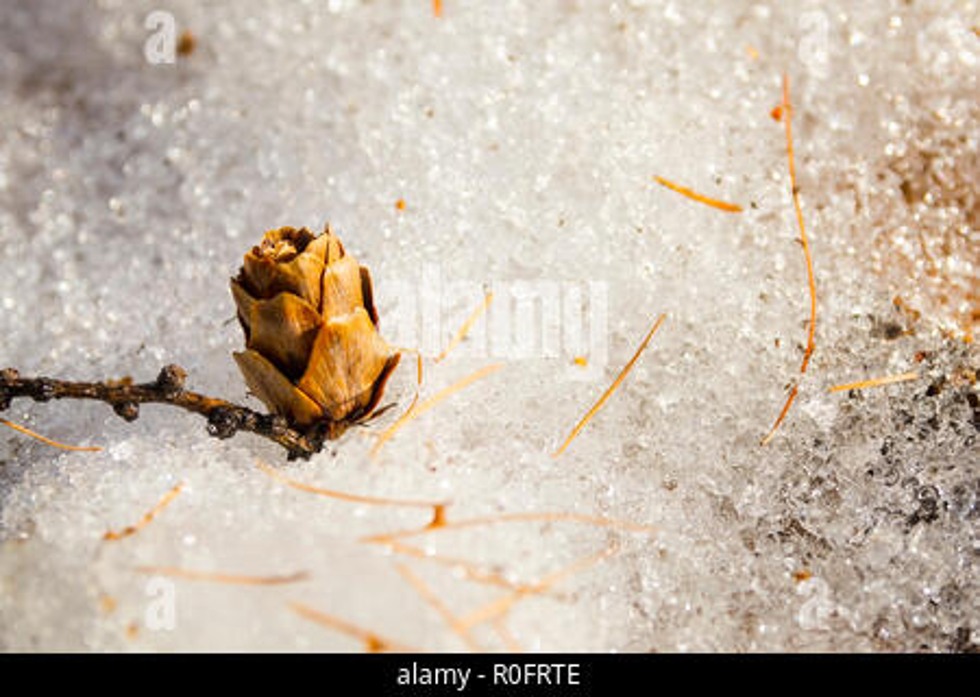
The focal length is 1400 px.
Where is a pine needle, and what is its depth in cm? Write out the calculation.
Position in the image: (806, 253)
Edges: (772, 436), (785, 75)
Span in pixels = √((785 - 772)² + (436 - 75)²) = 361 px
True span ≈ 4.4 cm
Distance from the camera = focal length · true span / span in pixels = 1400 · 4.4 / 361 = 17.1 cm
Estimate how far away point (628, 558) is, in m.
0.156
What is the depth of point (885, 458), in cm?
16.1
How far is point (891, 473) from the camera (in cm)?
16.1
